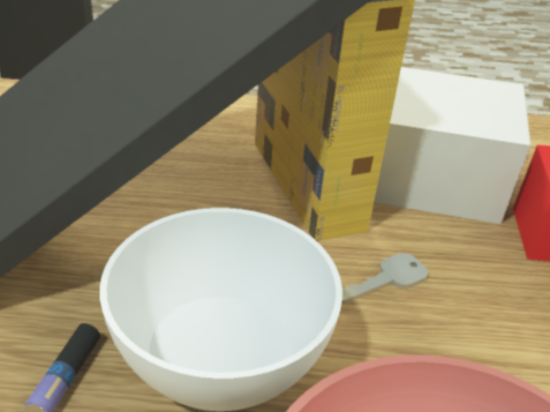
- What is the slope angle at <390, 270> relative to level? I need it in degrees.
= 3
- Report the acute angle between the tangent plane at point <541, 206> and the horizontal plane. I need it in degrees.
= 90
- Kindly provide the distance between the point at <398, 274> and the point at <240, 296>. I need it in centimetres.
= 8
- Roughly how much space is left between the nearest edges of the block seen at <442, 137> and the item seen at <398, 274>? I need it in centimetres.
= 4
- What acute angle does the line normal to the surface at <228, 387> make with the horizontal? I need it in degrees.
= 6
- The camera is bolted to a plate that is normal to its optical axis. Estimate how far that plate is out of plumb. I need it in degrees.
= 37
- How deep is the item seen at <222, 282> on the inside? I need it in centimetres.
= 4
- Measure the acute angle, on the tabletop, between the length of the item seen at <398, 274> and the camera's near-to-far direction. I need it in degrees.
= 56
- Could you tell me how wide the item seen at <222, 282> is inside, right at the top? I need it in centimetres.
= 9
